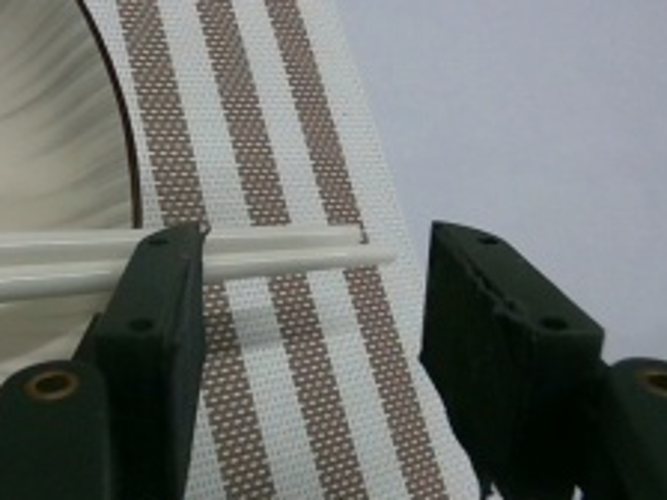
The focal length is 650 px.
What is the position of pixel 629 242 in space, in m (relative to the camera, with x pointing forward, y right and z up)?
(0.243, 0.105, 0.003)

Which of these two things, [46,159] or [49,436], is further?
[46,159]

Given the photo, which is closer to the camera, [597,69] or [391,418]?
[391,418]

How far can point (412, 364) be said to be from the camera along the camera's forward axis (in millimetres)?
171

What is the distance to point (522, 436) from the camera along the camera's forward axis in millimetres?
77

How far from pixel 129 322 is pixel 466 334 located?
0.147 feet

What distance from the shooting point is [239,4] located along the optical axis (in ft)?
0.590

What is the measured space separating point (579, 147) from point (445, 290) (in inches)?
6.81

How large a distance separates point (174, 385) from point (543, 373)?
41mm

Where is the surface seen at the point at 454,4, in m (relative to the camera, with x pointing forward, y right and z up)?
(0.235, 0.043, 0.088)

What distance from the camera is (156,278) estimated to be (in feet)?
0.260

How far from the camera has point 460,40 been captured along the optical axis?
9.05 inches

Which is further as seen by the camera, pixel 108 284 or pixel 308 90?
pixel 308 90

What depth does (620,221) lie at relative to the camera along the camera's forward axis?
0.800 ft

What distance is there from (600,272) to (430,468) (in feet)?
0.336

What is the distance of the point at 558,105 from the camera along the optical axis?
248 millimetres

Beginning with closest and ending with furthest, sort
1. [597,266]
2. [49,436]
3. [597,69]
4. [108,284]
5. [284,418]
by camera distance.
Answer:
1. [49,436]
2. [108,284]
3. [284,418]
4. [597,266]
5. [597,69]

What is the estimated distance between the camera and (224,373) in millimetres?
142

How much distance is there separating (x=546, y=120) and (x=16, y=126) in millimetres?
185

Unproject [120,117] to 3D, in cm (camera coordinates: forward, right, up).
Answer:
(11.2, -3.8, 2.4)

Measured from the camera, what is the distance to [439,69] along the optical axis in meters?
0.218

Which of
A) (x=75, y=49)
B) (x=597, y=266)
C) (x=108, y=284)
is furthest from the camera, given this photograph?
(x=597, y=266)
